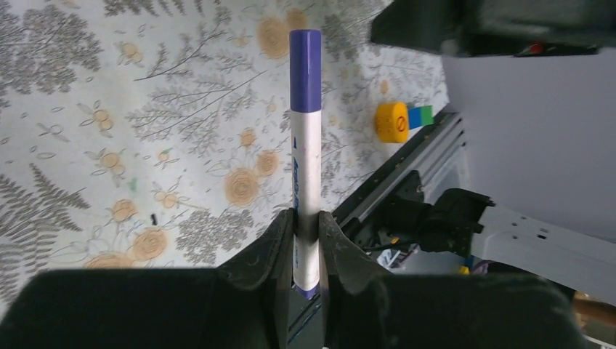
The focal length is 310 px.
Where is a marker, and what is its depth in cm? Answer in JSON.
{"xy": [304, 39], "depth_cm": 11.4}
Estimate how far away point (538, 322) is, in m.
0.03
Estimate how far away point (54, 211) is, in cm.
23.8
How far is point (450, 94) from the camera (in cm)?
67.4
